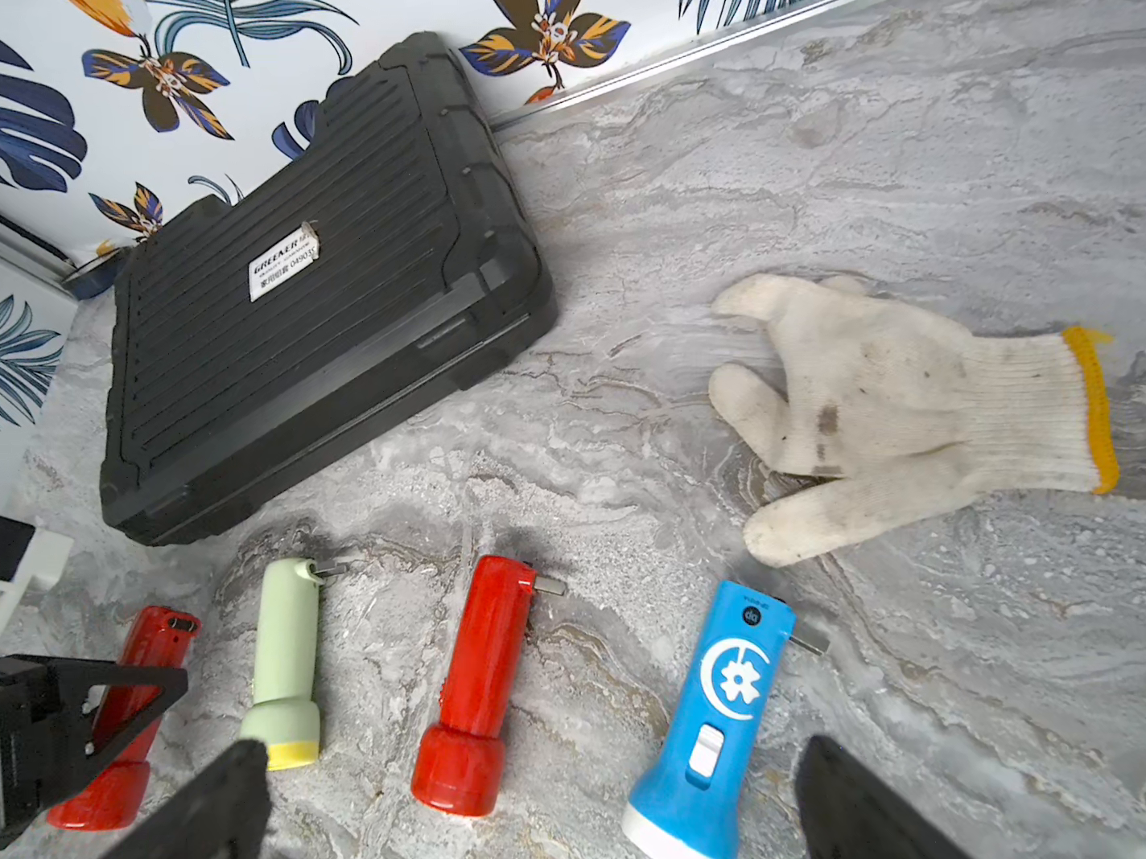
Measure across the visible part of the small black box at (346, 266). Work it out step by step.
True size ≈ 36.8 cm
Edges: (106, 407), (507, 172)
Apparent size = √((507 - 106)² + (407 - 172)²) = 465 px
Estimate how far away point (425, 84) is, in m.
0.415
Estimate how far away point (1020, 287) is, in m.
0.284
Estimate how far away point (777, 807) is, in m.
0.252
